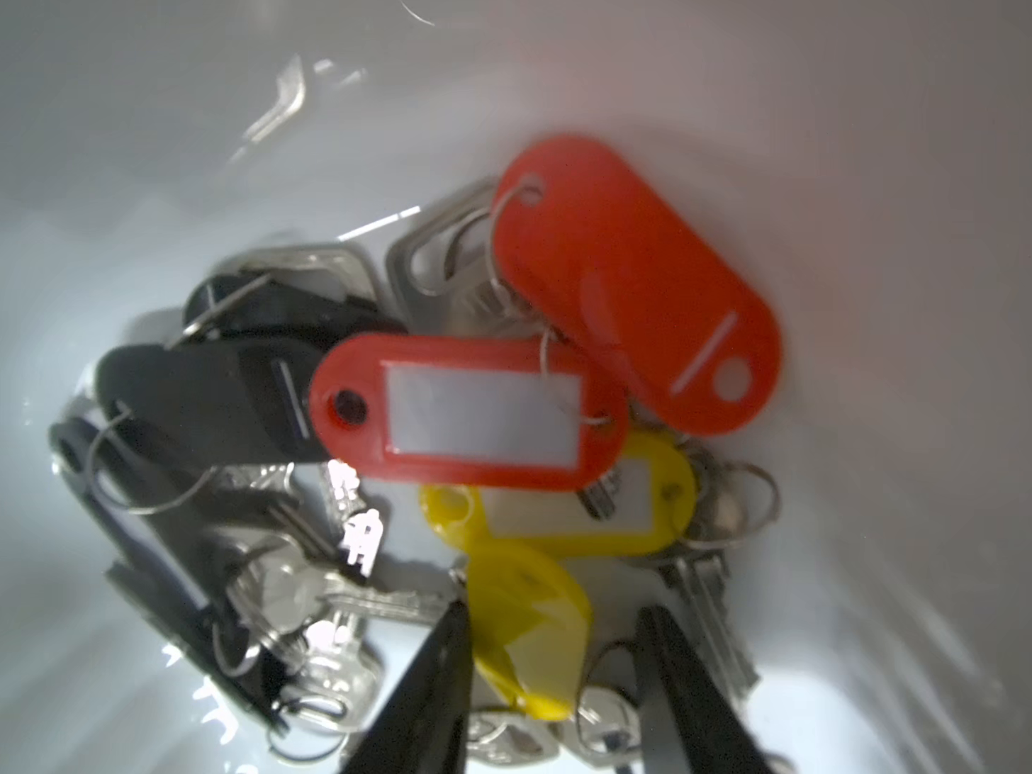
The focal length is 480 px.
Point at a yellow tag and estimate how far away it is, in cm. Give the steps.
Pixel: (528, 626)
Edge pixels: (473, 631), (593, 620)
Span in pixels = sqrt((593 - 473)**2 + (631 - 620)**2) = 121 px
Real span ~ 2.2 cm
Depth = focal length * real span / span in pixels = 480 * 2.2 / 121 = 8.7 cm
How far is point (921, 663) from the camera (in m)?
0.092
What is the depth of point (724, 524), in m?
0.084
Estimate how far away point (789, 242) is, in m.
0.072
